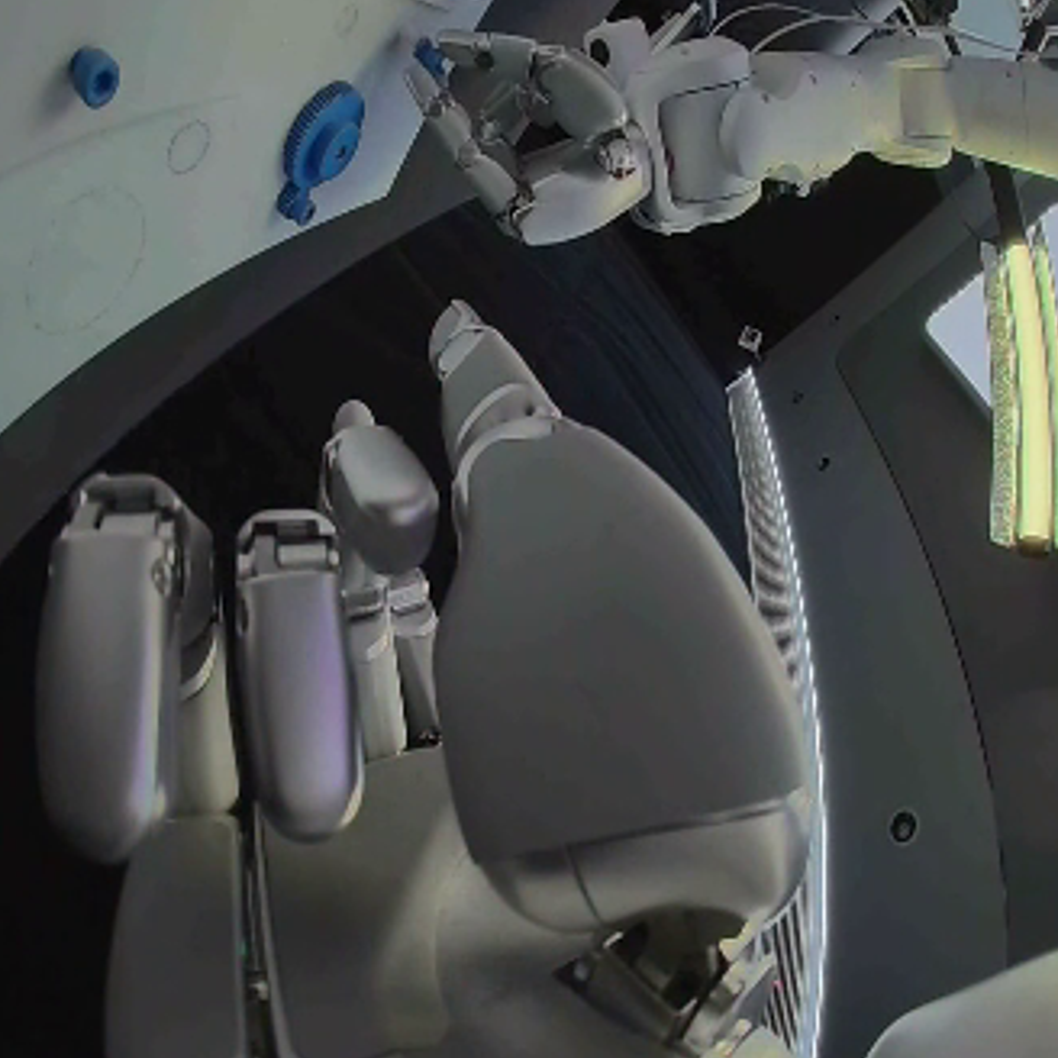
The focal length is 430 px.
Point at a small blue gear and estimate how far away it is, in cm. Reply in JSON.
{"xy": [327, 133], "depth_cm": 21.9}
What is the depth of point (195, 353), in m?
0.286
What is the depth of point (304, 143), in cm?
21.2
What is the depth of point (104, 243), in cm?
14.1
